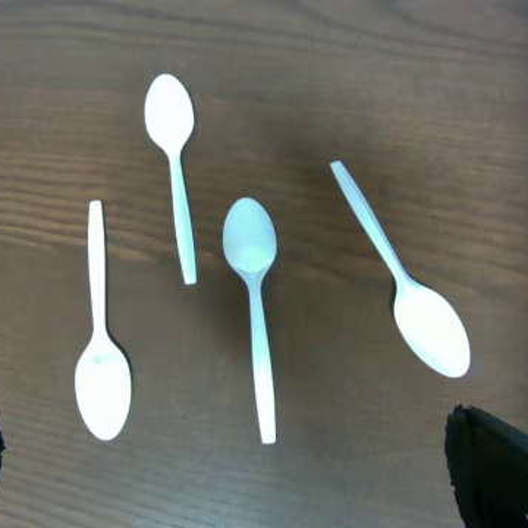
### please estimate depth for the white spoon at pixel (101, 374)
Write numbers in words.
three hundred seventeen millimetres

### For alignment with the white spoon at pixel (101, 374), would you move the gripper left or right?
left

